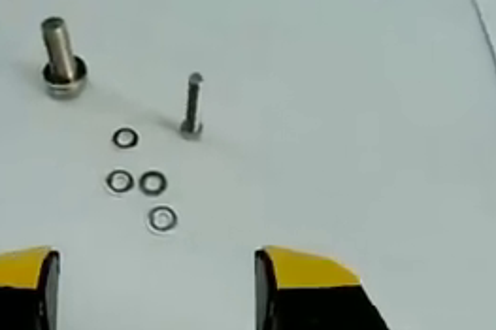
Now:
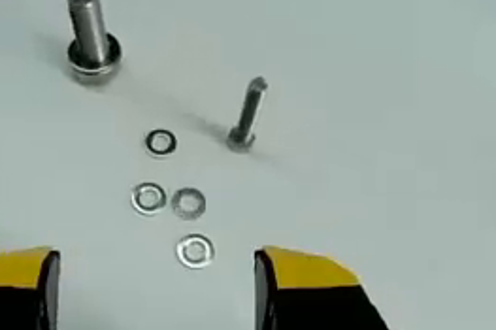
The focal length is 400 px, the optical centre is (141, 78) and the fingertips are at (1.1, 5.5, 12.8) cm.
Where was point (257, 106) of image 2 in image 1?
[198, 97]
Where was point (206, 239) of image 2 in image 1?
[169, 210]
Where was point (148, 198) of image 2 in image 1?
[118, 183]
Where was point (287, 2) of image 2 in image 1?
[229, 16]
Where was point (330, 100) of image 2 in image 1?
[271, 93]
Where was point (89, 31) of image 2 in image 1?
[60, 53]
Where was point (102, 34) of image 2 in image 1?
[70, 56]
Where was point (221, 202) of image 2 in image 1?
[181, 181]
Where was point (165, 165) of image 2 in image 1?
[130, 155]
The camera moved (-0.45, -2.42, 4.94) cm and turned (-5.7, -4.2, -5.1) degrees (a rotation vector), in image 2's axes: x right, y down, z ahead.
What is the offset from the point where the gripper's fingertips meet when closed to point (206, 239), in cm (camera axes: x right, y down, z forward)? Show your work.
Match in image 1: (169, 210)
Lens distortion: large, but it has little effect on this depth
Corrected for the turn = (169, 210) rotated by (5.7, 4.2, 5.1) degrees = (188, 171)
Disparity in y = 171 - 239 = -68 px
Pixels from centre = 171 - 78 = 93 px
Depth = (focal length · move down - pixels from centre · move ahead) / disparity = (400 · (-2.42) - 93 · 4.94) / (-68) = (-968 - 459.42) / (-68) = -1427.42 / (-68) = 21.0 cm
Right of the camera ≈ 3.6 cm
Down from the camera ≈ 9.1 cm
From the fingertips = (right, down, depth) - fingertips = (3.6, 9.1, 21.0) - (1.1, 5.5, 12.8) = (2.5, 3.6, 8.2) cm
Is that point where the fingertips would close? no
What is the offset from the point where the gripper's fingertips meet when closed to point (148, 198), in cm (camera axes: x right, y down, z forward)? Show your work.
Match in image 1: (118, 183)
Lens distortion: small
Corrected for the turn = (118, 183) rotated by (5.7, 4.2, 5.1) degrees = (140, 140)
Disparity in y = 140 - 198 = -58 px
Pixels from centre = 140 - 78 = 62 px
Depth = (focal length · move down - pixels from centre · move ahead) / disparity = (400 · (-2.42) - 62 · 4.94) / (-58) = (-968 - 306.28) / (-58) = -1274.28 / (-58) = 22.0 cm
Right of the camera ≈ 0.3 cm
Down from the camera ≈ 6.8 cm
From the fingertips = (right, down, depth) - fingertips = (0.3, 6.8, 22.0) - (1.1, 5.5, 12.8) = (-0.8, 1.3, 9.2) cm
Is that point where the fingertips would close? no
